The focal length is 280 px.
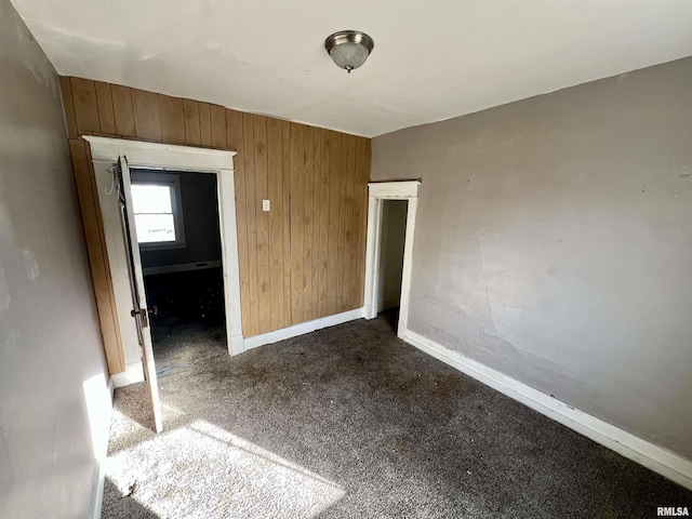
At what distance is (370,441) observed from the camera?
1.90 metres

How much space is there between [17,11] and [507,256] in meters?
3.11

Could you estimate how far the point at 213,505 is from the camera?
1476mm

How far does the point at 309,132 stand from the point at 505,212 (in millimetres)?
2031

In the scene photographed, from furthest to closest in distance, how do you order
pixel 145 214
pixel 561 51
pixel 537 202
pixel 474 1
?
pixel 145 214
pixel 537 202
pixel 561 51
pixel 474 1

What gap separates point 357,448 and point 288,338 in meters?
1.60

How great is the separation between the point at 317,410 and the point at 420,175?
235cm

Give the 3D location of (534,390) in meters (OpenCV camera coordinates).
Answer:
(1.50, 1.04, 2.23)

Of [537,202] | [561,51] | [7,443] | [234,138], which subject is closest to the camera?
[7,443]

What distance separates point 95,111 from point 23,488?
7.32 ft

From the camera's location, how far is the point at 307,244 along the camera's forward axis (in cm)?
318

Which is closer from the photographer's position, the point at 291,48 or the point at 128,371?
the point at 291,48

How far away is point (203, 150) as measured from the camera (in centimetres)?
236

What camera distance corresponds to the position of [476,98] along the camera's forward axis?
6.93ft

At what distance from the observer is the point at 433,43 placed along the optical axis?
1.42 metres

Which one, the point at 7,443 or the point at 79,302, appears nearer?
the point at 7,443

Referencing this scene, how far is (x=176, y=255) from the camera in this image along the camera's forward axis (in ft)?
19.3

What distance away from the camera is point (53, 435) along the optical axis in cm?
103

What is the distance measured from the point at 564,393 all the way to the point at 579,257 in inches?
39.6

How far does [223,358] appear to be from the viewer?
9.23 feet

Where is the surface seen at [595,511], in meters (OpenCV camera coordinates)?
(1.33, 1.34, 1.50)

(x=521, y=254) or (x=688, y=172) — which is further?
(x=521, y=254)

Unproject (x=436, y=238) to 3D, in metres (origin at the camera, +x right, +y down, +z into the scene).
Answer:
(0.89, -0.21, 2.79)
